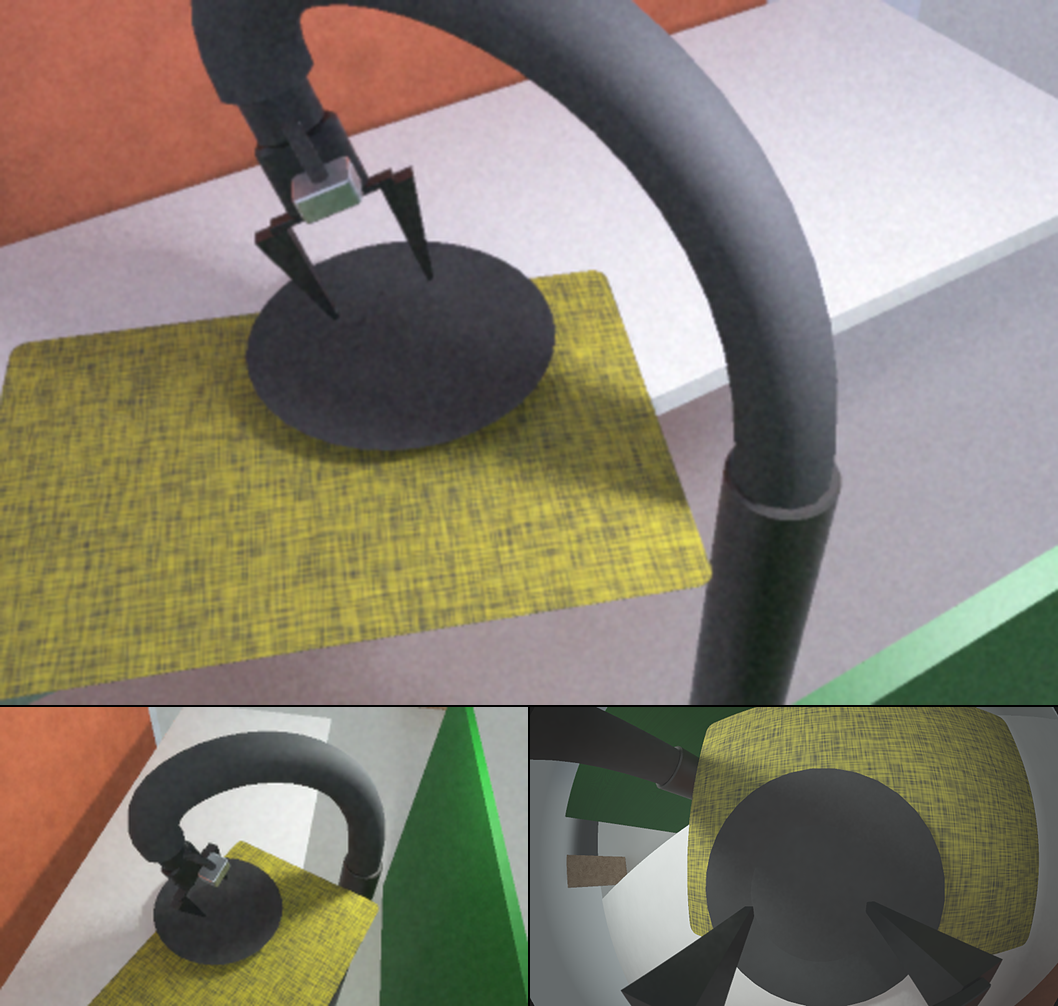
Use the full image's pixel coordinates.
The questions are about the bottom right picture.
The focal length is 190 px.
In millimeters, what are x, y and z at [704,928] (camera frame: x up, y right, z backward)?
(-109, -136, -247)

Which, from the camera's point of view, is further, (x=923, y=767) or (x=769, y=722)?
(x=769, y=722)

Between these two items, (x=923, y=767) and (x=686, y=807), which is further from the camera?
(x=686, y=807)

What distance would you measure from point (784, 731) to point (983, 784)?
27.8 cm

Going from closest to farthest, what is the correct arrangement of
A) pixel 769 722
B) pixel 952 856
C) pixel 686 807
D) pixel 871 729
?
pixel 952 856, pixel 871 729, pixel 769 722, pixel 686 807

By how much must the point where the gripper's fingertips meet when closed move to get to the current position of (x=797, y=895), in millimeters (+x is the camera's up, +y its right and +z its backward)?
(-5, -8, -74)

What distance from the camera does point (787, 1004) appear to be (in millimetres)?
205

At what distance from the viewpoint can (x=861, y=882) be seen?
0.180m

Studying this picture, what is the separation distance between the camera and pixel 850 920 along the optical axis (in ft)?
0.596

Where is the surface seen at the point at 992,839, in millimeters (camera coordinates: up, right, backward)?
(20, 238, -132)

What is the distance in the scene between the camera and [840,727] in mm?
193

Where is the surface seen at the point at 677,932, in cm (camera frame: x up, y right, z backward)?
(-13.6, -21.0, -27.0)

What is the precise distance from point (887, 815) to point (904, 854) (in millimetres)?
43

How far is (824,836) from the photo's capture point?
0.193 metres

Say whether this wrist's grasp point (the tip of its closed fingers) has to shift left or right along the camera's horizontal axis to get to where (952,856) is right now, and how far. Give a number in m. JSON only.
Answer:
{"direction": "right", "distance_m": 0.161}

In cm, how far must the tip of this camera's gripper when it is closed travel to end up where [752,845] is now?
11.8

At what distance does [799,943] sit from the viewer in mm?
198

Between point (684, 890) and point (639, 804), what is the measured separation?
64.6 cm

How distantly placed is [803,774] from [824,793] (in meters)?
0.030

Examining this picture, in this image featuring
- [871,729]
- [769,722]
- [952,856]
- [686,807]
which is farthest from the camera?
[686,807]

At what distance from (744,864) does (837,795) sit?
13.2 centimetres

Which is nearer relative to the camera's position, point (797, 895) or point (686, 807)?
point (797, 895)

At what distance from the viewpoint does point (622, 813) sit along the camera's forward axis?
1.832 ft

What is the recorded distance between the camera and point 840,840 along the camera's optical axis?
7.39 inches

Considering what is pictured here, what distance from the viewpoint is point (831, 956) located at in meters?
0.186

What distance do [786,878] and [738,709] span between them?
19.58 inches
